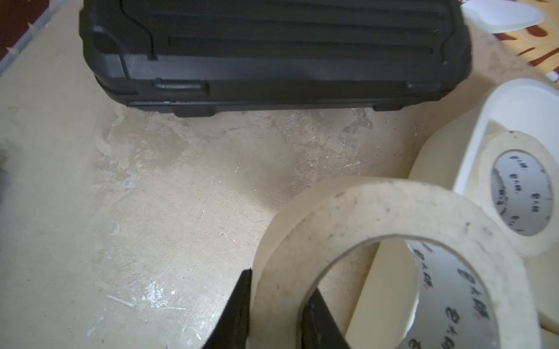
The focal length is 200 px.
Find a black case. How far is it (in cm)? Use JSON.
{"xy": [185, 57], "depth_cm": 15.0}
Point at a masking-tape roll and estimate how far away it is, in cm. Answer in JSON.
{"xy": [350, 211], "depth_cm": 6.8}
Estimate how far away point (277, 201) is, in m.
0.223
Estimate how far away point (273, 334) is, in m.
0.067
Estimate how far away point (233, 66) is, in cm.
15.8
